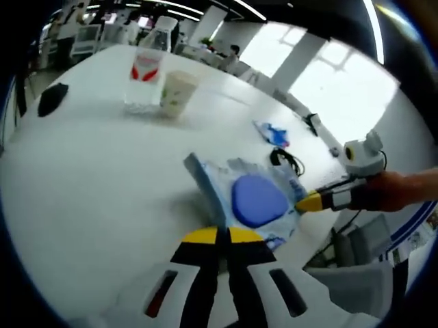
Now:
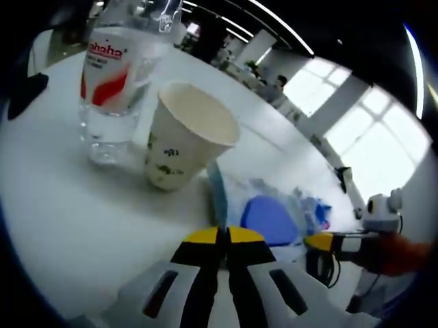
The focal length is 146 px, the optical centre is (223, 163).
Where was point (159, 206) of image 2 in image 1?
[172, 123]
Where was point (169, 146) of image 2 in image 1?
[176, 90]
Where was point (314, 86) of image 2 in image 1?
[271, 48]
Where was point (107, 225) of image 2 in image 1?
[151, 131]
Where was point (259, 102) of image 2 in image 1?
[216, 73]
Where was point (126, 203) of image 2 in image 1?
[157, 123]
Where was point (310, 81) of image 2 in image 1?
[266, 45]
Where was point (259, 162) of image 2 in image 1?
[220, 106]
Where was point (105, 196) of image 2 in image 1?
[146, 122]
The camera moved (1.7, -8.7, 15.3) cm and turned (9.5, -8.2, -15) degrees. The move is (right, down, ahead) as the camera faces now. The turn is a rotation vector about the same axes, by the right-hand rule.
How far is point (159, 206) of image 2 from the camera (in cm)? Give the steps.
Match in image 1: (172, 123)
Lens distortion: too large to triangulate
Depth by eye ≈ 11.7 cm
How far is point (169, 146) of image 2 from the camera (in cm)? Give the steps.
Match in image 1: (176, 90)
Lens distortion: too large to triangulate
Depth by eye ≈ 8.7 cm
